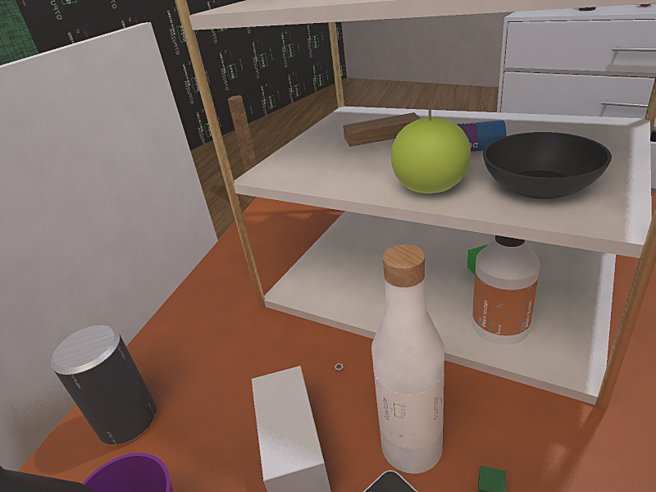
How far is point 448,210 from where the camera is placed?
441mm

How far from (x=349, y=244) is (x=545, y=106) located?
127.7 centimetres

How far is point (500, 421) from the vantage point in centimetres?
46.6

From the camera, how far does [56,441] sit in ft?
1.688

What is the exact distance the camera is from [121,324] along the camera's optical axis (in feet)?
2.857

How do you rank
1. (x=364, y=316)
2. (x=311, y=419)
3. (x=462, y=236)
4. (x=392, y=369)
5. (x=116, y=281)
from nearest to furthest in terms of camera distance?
(x=392, y=369) → (x=311, y=419) → (x=364, y=316) → (x=462, y=236) → (x=116, y=281)

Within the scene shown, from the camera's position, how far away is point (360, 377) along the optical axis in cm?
53.6

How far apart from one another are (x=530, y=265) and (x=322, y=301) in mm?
276

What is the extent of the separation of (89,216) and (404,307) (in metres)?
0.650

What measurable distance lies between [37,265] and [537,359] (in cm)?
70.6

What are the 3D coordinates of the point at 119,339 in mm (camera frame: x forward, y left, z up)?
(465, 212, -95)

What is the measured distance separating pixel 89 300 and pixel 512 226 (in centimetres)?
70.5

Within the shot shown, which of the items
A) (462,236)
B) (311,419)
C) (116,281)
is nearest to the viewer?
(311,419)

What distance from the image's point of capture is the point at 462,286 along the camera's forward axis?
62.7cm

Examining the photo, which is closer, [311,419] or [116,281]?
[311,419]

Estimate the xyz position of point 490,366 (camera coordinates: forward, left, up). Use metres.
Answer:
(0.510, -0.181, -0.134)

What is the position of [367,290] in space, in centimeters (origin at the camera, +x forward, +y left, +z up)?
(64.5, -5.6, -6.3)

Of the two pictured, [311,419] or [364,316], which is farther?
[364,316]

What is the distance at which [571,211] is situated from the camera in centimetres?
41.4

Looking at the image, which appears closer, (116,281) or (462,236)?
(462,236)

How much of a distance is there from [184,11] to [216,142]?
5.28 inches

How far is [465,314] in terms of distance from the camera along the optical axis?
0.582 meters

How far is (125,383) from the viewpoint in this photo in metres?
0.471
